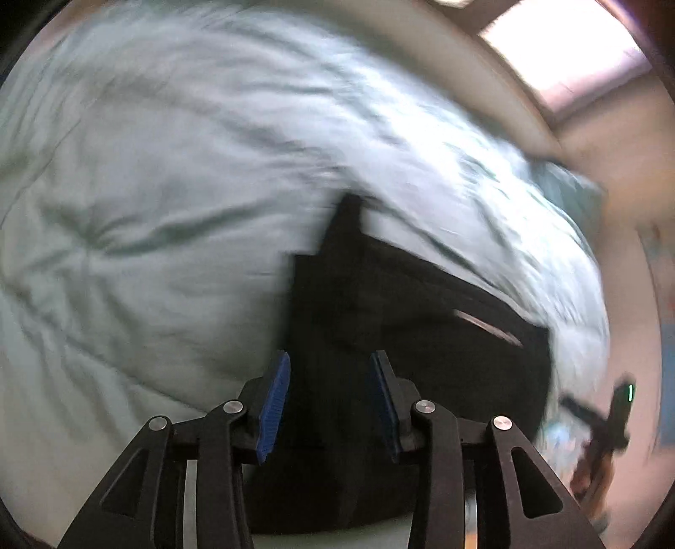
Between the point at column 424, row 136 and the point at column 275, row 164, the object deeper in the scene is the point at column 424, row 136.
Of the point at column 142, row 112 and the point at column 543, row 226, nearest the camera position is the point at column 142, row 112.
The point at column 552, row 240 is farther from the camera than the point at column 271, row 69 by 29.7 centimeters.
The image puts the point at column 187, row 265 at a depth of 22.3 centimeters.
